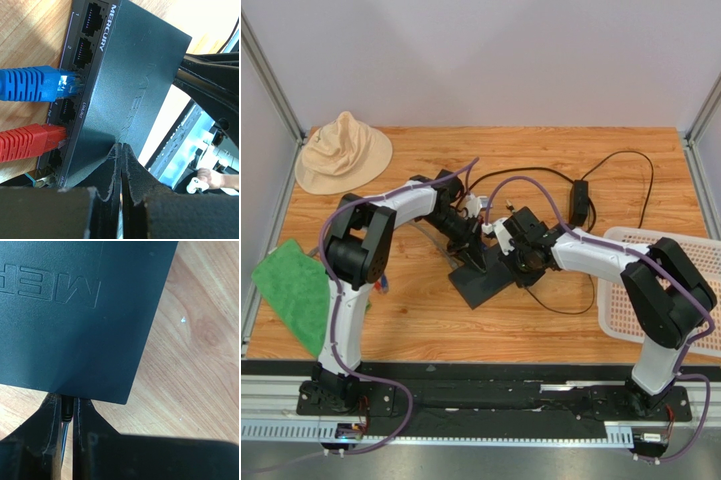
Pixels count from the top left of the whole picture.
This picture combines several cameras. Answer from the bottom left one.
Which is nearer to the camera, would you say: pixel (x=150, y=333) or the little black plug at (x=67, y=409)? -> the little black plug at (x=67, y=409)
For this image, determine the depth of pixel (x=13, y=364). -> roughly 0.110 m
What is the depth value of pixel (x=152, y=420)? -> roughly 0.164 m
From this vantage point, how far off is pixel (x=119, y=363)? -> roughly 0.115 m
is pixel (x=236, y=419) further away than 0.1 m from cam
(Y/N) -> Y
